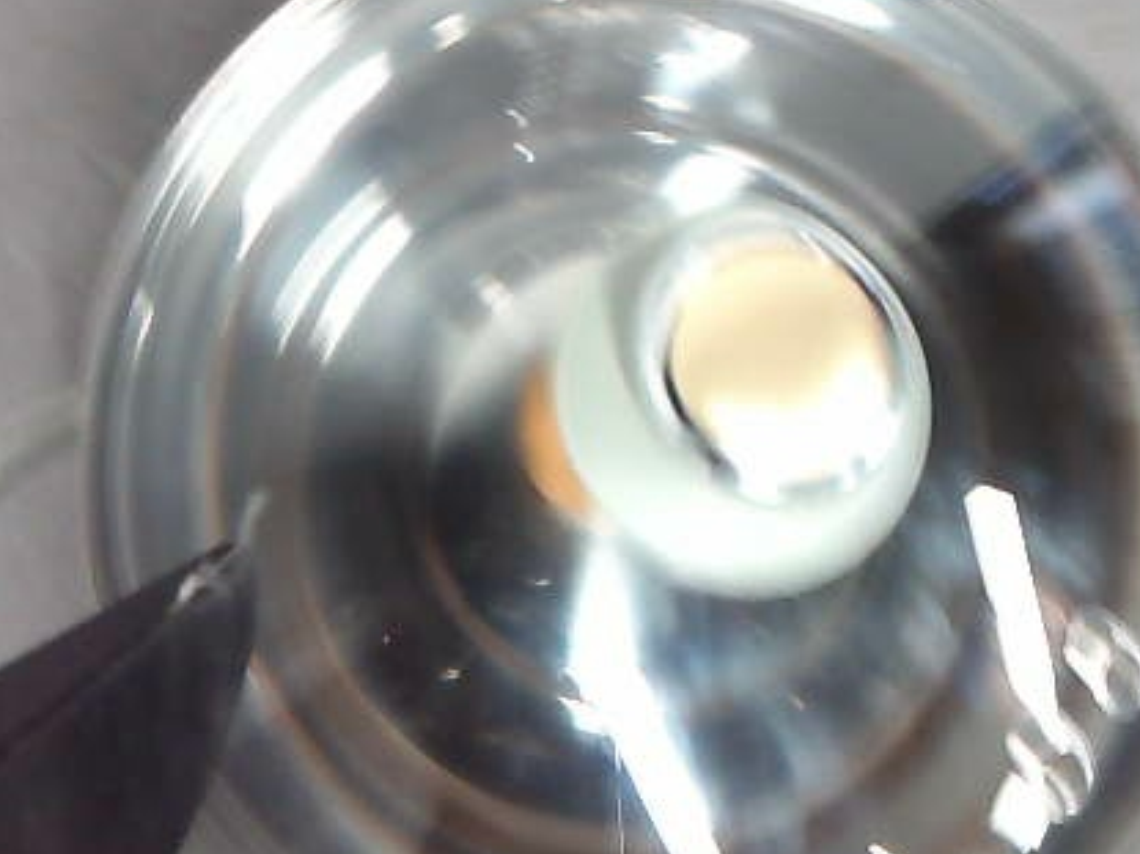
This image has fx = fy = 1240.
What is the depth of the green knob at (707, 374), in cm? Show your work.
Physical span ≈ 7.0 cm
Endpoints: (586, 294), (905, 505)
Span in pixels = sqrt((905 - 586)^2 + (505 - 294)^2) = 382 px
Depth = focal length * physical span / span in pixels = 1240 * 7.0 / 382 = 22.7 cm
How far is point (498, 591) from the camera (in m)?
0.342
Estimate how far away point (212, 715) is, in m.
0.097
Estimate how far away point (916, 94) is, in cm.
31.1
